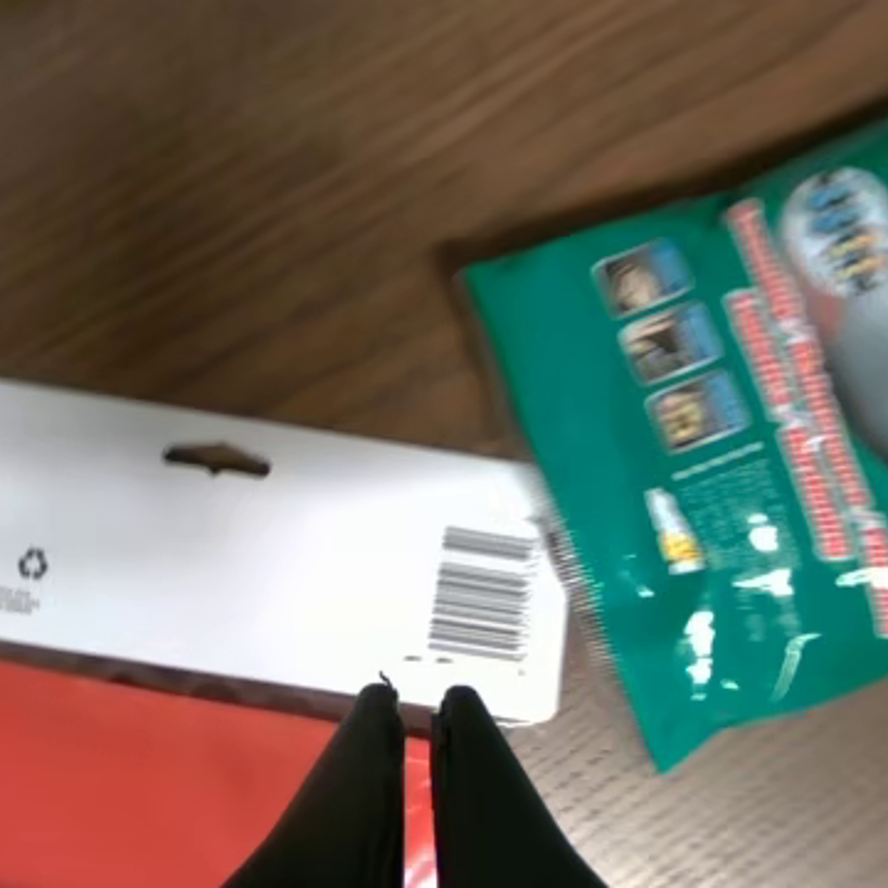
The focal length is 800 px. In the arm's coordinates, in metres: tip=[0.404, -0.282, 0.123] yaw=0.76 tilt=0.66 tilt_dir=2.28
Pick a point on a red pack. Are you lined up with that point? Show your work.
Red pack: pixel (67, 756)
Where the gripper would land if it went straight down: (401, 664)
Offset right in the picture ~ -0.084 m
Offset up in the picture ~ -0.023 m
Picture right, in the arm's axes = (cos(yaw), sin(yaw)) = (cos(0.76), sin(0.76)) = (0.725, 0.689)
Picture up, in the arm's axes = (-sin(yaw), cos(yaw)) = (-0.689, 0.725)
Move = offset right * picture right + offset up * picture up = -0.084 * (0.725, 0.689) + (-0.023) * (-0.689, 0.725) = (-0.045, -0.075) m
Target = tip + move = (0.404, -0.282) + (-0.045, -0.075) = (0.359, -0.357) m
Distance to move = sqrt((-0.045)**2 + (-0.075)**2) = 0.087 m
Lined up (within 0.02 m)? 0.087 >= 0.02, so no
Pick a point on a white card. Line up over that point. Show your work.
White card: pixel (168, 534)
Where the gripper would land if it went straight down: (401, 664)
Offset right in the picture ~ -0.063 m
Offset up in the picture ~ 0.034 m
Picture right, in the arm's axes = (cos(yaw), sin(yaw)) = (cos(0.76), sin(0.76)) = (0.725, 0.689)
Picture up, in the arm's axes = (-sin(yaw), cos(yaw)) = (-0.689, 0.725)
Move = offset right * picture right + offset up * picture up = -0.063 * (0.725, 0.689) + 0.034 * (-0.689, 0.725) = (-0.069, -0.019) m
Target = tip + move = (0.404, -0.282) + (-0.069, -0.019) = (0.335, -0.301) m
Distance to move = sqrt((-0.069)**2 + (-0.019)**2) = 0.072 m
Lined up before the move (within 0.02 m)? 0.072 >= 0.02, so no
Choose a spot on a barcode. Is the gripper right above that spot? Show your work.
Barcode: pixel (489, 595)
Where the gripper would land if it went straight down: (401, 664)
Offset right in the picture ~ 0.023 m
Offset up in the picture ~ 0.018 m
Picture right, in the arm's axes = (cos(yaw), sin(yaw)) = (cos(0.76), sin(0.76)) = (0.725, 0.689)
Picture up, in the arm's axes = (-sin(yaw), cos(yaw)) = (-0.689, 0.725)
Move = offset right * picture right + offset up * picture up = 0.023 * (0.725, 0.689) + 0.018 * (-0.689, 0.725) = (0.004, 0.029) m
Target = tip + move = (0.404, -0.282) + (0.004, 0.029) = (0.408, -0.253) m
Distance to move = sqrt(0.004**2 + 0.029**2) = 0.029 m
Lined up (within 0.02 m)? 0.029 >= 0.02, so no
